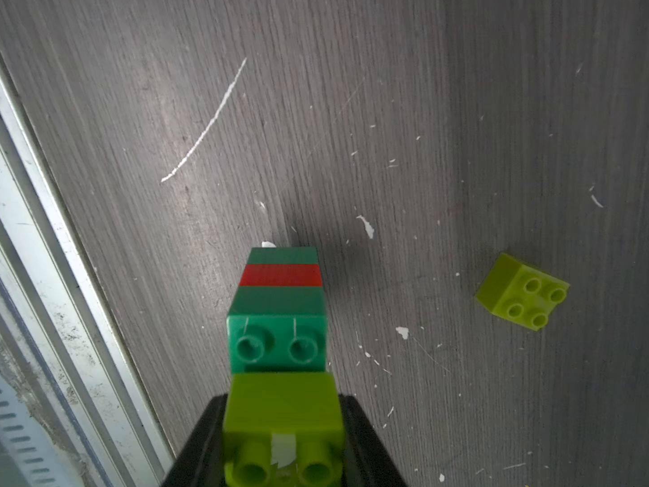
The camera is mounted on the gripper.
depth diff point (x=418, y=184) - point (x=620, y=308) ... -3.7 cm
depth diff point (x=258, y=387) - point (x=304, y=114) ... -8.0 cm
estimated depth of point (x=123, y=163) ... 16.1 cm
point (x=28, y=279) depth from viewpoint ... 17.8 cm
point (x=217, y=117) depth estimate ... 15.8 cm
